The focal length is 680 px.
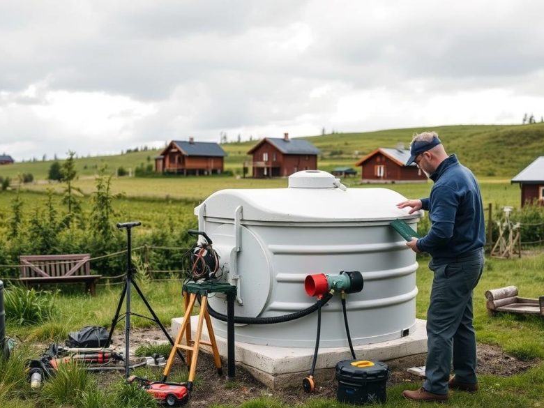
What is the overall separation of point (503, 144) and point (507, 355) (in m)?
66.7

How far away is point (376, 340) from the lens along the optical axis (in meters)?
7.01

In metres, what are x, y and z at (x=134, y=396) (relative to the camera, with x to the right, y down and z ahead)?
(-1.18, 1.64, 5.79)

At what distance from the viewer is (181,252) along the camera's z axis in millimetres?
15508

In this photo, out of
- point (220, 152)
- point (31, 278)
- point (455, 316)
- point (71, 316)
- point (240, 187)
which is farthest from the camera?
point (220, 152)

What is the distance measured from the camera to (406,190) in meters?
44.9

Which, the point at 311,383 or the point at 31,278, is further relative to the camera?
the point at 31,278

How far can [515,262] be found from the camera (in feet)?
55.8

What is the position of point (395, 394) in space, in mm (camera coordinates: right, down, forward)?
(1114, 1713, 6078)

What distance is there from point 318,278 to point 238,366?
1.33m

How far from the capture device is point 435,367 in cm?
583

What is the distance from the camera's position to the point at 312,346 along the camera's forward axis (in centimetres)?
679

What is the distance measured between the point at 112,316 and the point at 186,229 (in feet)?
23.8

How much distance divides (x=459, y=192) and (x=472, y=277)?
76 centimetres

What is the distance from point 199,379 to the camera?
6.69 meters

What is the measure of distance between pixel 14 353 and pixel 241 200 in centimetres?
273

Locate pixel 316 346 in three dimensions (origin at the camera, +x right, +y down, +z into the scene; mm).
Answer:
(417, 1339, 6364)

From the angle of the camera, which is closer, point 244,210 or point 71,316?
point 244,210

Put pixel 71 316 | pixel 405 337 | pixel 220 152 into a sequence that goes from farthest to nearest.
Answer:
pixel 220 152, pixel 71 316, pixel 405 337

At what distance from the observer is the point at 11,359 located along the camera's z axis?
660 centimetres

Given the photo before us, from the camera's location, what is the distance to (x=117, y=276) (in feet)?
46.9

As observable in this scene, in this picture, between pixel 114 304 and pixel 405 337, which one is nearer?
pixel 405 337

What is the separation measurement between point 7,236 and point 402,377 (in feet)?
38.9
